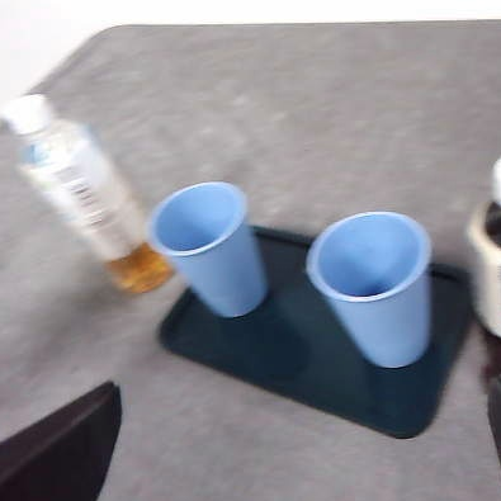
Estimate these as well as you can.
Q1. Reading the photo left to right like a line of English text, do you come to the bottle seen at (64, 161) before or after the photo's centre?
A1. Before

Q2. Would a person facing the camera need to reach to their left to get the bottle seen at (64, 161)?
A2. No

